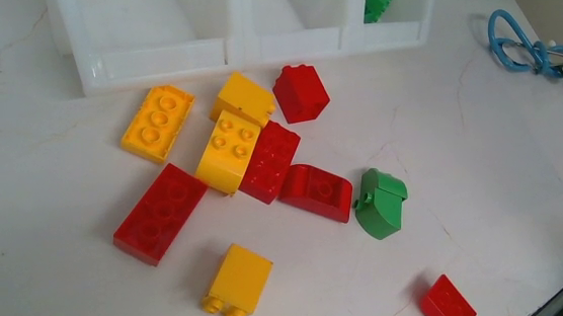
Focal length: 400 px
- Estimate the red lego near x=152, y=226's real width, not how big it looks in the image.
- Looks like 3.0 cm.
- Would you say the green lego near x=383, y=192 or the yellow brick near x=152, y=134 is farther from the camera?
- The green lego, I'd say.
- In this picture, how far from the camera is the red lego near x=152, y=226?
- 25.5 cm, roughly.
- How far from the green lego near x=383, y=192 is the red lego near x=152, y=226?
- Just about 18.8 cm.
